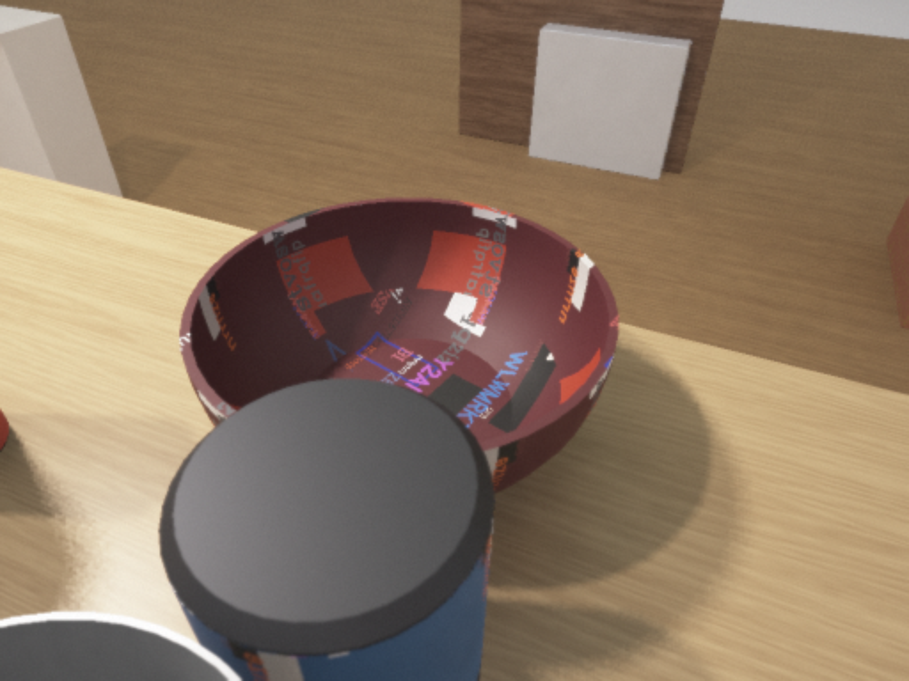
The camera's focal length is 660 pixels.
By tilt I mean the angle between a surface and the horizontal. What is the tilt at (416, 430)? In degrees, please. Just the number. 0
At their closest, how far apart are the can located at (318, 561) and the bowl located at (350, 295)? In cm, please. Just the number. 0.4
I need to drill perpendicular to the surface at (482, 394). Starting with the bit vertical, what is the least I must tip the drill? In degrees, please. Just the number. 0
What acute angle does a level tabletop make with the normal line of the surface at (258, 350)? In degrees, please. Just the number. 36
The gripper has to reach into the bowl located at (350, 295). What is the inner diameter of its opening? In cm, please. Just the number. 16.9
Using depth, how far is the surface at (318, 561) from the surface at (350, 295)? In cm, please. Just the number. 23.2
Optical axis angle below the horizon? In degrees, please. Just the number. 40
